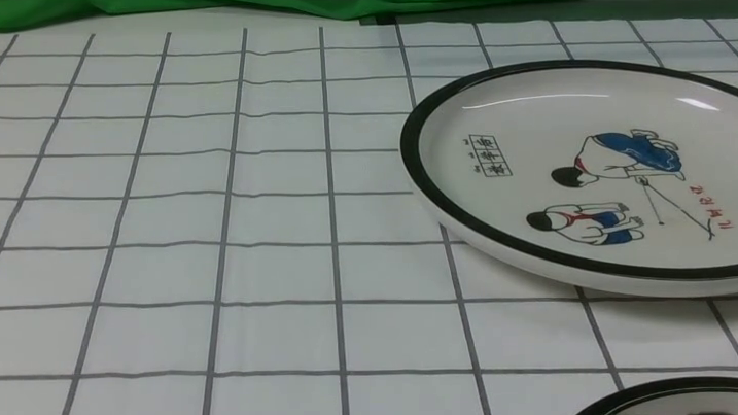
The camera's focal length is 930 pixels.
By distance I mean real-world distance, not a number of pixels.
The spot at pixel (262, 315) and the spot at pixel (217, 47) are twenty-five centimetres apart.
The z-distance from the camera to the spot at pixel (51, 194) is forty-one centimetres.
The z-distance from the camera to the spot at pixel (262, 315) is thirty-five centimetres.
